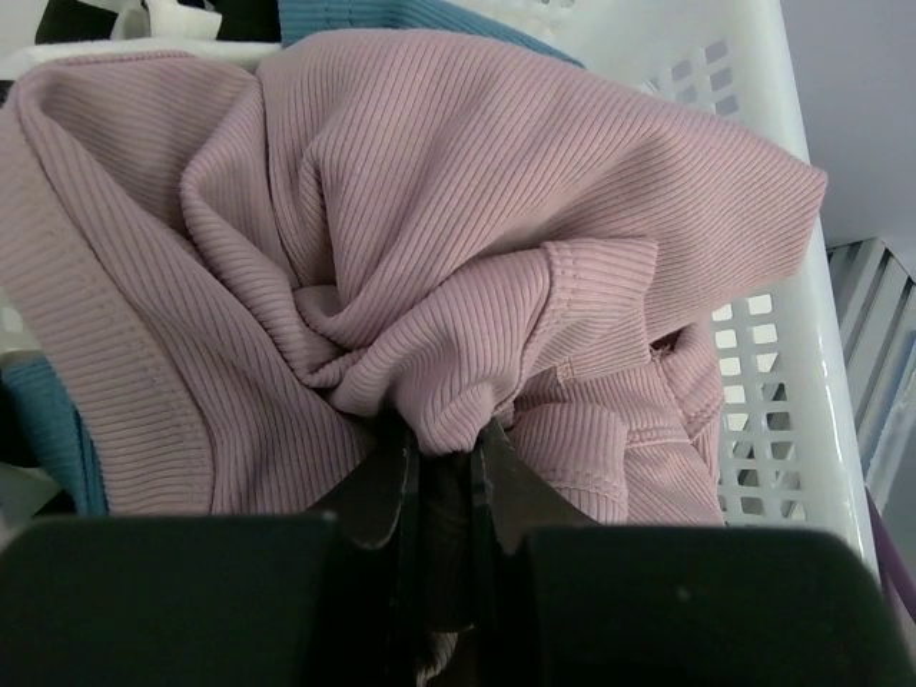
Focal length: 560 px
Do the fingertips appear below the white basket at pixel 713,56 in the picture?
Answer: Yes.
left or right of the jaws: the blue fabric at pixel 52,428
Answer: Looks like left.
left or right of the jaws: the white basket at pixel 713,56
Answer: Looks like right.
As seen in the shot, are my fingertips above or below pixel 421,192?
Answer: In the shot, the fingertips are below pixel 421,192.
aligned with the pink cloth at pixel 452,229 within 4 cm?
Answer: No
